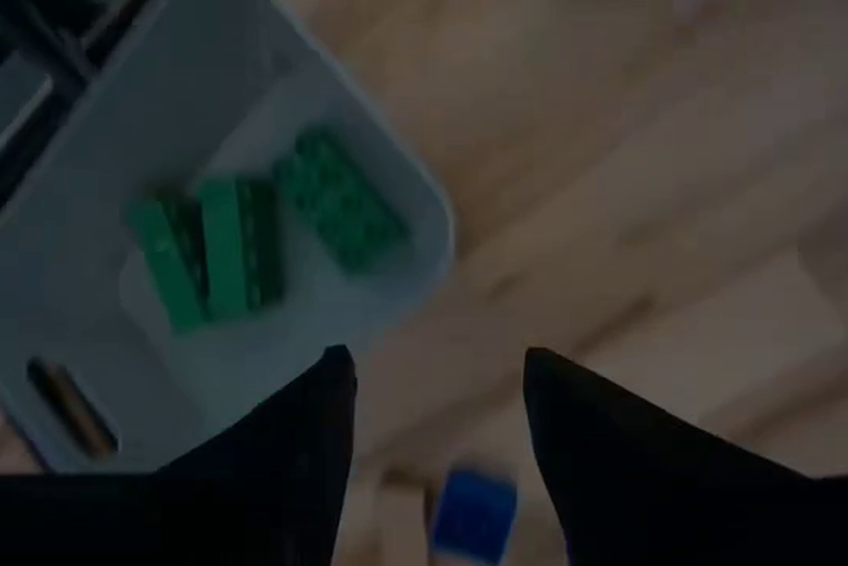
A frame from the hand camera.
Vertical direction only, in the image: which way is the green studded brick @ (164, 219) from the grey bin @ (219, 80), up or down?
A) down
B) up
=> A
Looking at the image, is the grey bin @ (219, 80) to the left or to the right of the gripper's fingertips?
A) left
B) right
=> A
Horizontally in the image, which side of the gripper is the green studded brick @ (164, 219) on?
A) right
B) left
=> B
